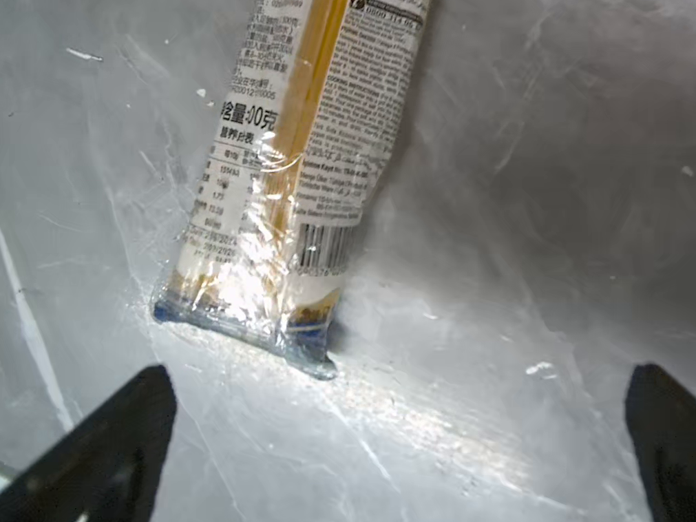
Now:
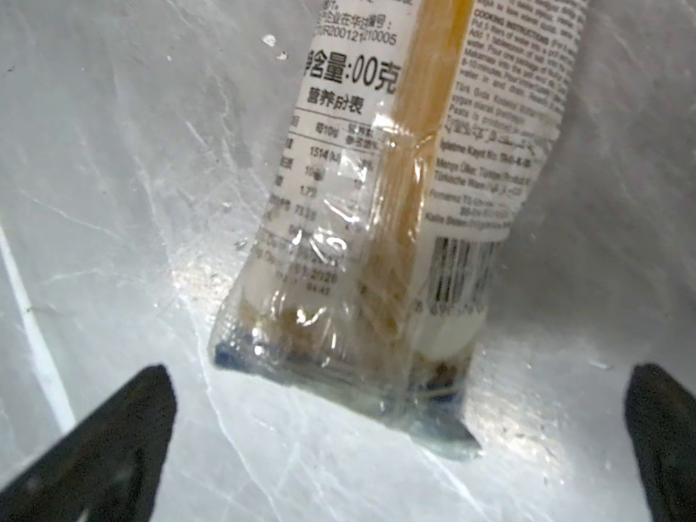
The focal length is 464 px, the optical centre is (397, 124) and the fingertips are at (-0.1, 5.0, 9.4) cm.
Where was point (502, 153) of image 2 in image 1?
[346, 168]
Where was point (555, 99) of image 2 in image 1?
[384, 132]
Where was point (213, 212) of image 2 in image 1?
[159, 216]
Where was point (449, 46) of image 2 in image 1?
[309, 100]
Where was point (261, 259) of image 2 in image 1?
[186, 242]
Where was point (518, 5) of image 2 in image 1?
[358, 72]
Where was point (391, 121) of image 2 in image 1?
[271, 148]
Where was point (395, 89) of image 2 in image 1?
[274, 128]
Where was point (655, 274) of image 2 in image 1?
[469, 252]
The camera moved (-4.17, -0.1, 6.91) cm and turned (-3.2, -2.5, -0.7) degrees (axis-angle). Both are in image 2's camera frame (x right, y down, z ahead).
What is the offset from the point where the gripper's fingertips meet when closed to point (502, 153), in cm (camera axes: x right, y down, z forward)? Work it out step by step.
Match in image 1: (346, 168)
Lens distortion: small
Without the rotation = (346, 168) rotated by (3.2, 2.5, 0.7) degrees = (366, 141)
Shift in x = 366 - 502 = -136 px
Pixels from centre = 366 - 397 = -31 px
Depth = (focal length * move right - pixels from centre * move ahead) / shift = (464 * (-4.17) - (-31) * 6.91) / (-136) = (-1934.88 - (-214.21)) / (-136) = -1720.67 / (-136) = 12.7 cm
Right of the camera = (x - centre x) * depth / focal length = (502 - 397) * 12.7 / 464 = 2.9 cm
Down from the camera = (y - centre y) * depth / focal length = (153 - 124) * 12.7 / 464 = 0.8 cm
From the fingertips = (right, down, depth) - fingertips = (2.9, 0.8, 12.7) - (-0.1, 5.0, 9.4) = (3.0, -4.2, 3.3) cm
Would closing now pinch that exact spot? no
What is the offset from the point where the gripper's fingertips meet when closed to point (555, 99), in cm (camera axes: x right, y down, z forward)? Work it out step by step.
Match in image 1: (384, 132)
Lens distortion: small
Without the rotation = (384, 132) rotated by (3.2, 2.5, 0.7) degrees = (404, 106)
Shift in x = 404 - 555 = -151 px
Pixels from centre = 404 - 397 = 7 px
Depth = (focal length * move right - pixels from centre * move ahead) / shift = (464 * (-4.17) - 7 * 6.91) / (-151) = (-1934.88 - 48.37) / (-151) = -1983.25 / (-151) = 13.1 cm
Right of the camera = (x - centre x) * depth / focal length = (555 - 397) * 13.1 / 464 = 4.5 cm
Down from the camera = (y - centre y) * depth / focal length = (99 - 124) * 13.1 / 464 = -0.7 cm
From the fingertips = (right, down, depth) - fingertips = (4.5, -0.7, 13.1) - (-0.1, 5.0, 9.4) = (4.6, -5.7, 3.7) cm
Would closing now pinch that exact spot? no
